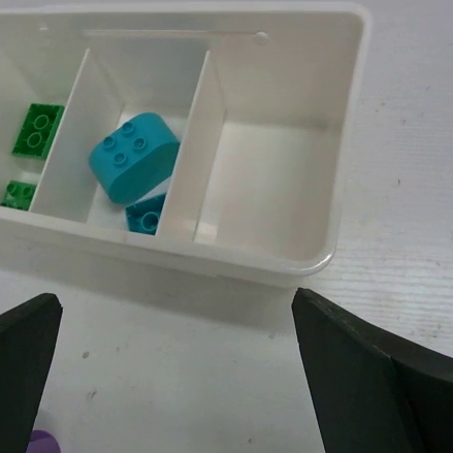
[request] To bring the teal flower-faced plastic brick seen at x=133, y=159 to the middle of the view, should the image content be dragged right or left?
[reply] right
[request] If the camera turned away from the teal flower-faced plastic brick seen at x=133, y=159 by mistake, from which edge of the view would the teal flower-faced plastic brick seen at x=133, y=159 leave, left or right?
[reply] left
